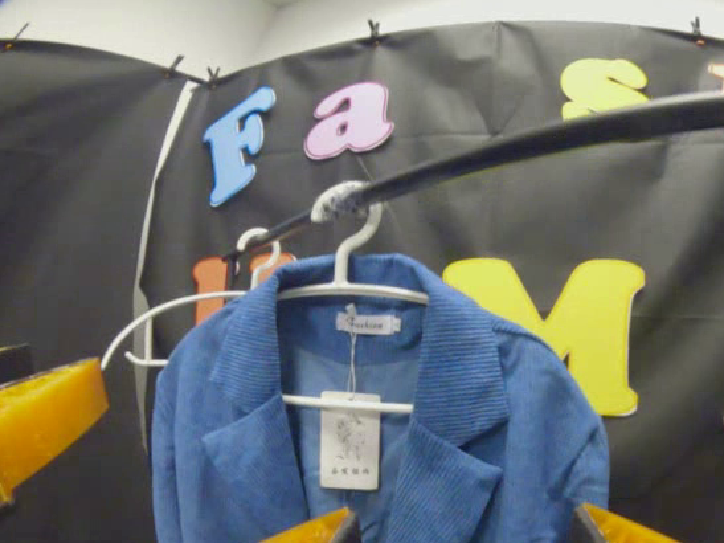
Query: What's the depth of the point at <610, 372> in this frame (centimetres)? Tell me briefly.
Result: Roughly 61.7 cm.
Query: Who is nearer to the camera, the point at <225, 339> or the point at <580, 39>? Answer in a sentence.
Result: The closer one is the point at <225, 339>.
Query: how about the point at <612, 150>, is it farther than 100 cm from the camera
Return a boolean.
Result: False
Query: Estimate how far from the lens the point at <159, 495> is. Use centimetres. Tell me briefly.
Result: 36.8 cm from the camera.
Query: If I'm looking through this camera, how far away is the point at <467, 201> (centimetres)? Answer in a sentence.
Result: The depth is 81.8 cm.
Query: Camera-to-point at <193, 342> range (centimetres)? Tell me briefly.
Result: 37.5 cm.
Query: What distance is there between the point at <467, 201> and the point at <580, 39> (centimetres)? Tell me briefly.
Result: Approximately 61.2 cm.
